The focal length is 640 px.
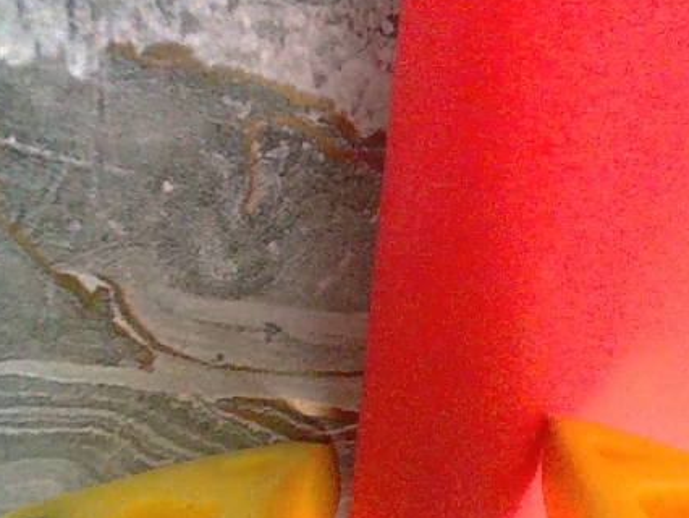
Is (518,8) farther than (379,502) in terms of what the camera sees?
No

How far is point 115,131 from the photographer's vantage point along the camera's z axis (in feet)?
0.208

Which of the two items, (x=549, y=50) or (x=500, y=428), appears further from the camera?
(x=500, y=428)

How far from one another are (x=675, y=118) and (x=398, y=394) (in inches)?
1.93

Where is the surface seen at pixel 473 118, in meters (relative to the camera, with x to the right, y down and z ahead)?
(0.014, -0.015, 0.065)

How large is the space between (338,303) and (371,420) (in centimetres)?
1.6

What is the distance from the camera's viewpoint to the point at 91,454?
8.0 centimetres

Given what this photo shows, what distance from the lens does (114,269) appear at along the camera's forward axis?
70 mm

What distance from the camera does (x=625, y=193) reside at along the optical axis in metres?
0.077

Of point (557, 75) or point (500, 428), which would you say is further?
point (500, 428)

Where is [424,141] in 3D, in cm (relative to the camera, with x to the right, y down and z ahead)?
(0.8, -1.2, 6.6)

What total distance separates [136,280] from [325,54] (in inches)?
1.24

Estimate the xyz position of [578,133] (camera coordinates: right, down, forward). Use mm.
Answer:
(27, -14, 70)

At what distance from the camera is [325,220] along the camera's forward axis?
74mm

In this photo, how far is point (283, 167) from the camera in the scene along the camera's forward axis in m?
0.070

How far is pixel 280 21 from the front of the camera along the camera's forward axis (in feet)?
0.205

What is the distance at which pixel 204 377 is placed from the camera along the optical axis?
80 mm

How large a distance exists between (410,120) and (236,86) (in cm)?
1.8

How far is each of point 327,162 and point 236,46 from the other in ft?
0.052

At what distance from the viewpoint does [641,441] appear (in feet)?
0.256

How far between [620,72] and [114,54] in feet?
0.175
